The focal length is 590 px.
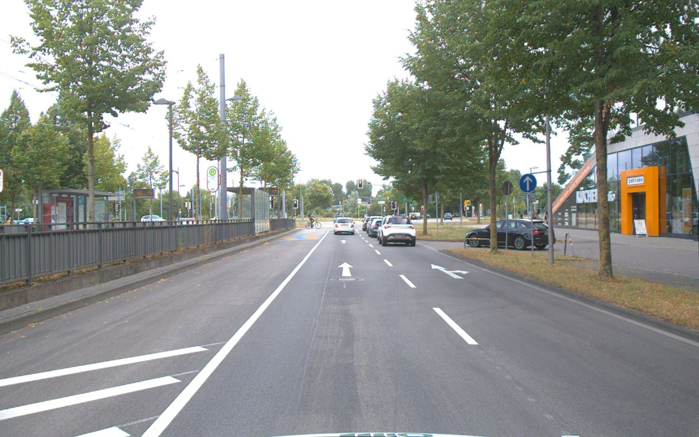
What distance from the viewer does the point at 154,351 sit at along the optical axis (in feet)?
22.0

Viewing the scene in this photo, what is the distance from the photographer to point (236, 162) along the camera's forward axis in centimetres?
3260

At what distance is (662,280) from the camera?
48.2 ft

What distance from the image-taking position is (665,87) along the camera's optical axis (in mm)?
11842

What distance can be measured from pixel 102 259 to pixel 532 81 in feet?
40.7

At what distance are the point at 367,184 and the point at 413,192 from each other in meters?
20.1

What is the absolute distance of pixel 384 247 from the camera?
3059 centimetres

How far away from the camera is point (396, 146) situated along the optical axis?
43.5 m

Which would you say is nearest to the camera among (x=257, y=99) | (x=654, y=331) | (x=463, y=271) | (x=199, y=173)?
(x=654, y=331)

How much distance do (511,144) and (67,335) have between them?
20199 millimetres

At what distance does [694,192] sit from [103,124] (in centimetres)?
3045

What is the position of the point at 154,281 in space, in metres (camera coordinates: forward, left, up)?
(13.63, 4.66, -1.46)

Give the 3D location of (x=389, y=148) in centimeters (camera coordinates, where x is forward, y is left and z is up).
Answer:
(4229, -243, 458)

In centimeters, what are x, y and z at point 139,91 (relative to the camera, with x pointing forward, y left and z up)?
(1421, 521, 285)

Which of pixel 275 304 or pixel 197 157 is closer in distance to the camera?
pixel 275 304

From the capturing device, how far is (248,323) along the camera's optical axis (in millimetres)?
8448

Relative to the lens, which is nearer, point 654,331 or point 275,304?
point 654,331

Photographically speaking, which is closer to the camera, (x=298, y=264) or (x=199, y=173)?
(x=298, y=264)

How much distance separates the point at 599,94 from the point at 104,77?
10.3 meters

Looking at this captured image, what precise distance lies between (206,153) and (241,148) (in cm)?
802

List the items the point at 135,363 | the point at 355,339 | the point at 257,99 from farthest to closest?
the point at 257,99 → the point at 355,339 → the point at 135,363

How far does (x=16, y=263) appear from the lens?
362 inches

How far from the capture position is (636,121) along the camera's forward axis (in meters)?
15.6
